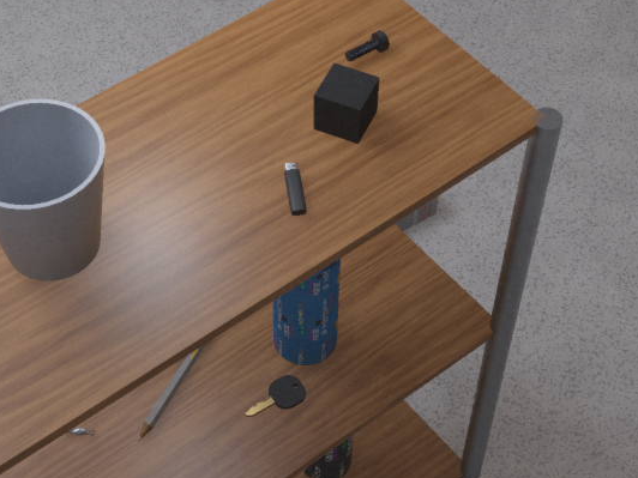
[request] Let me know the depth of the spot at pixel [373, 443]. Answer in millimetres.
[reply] 1349
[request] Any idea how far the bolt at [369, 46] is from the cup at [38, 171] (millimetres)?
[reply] 258
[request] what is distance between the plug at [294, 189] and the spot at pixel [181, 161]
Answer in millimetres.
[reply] 82
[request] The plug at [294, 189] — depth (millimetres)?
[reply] 878
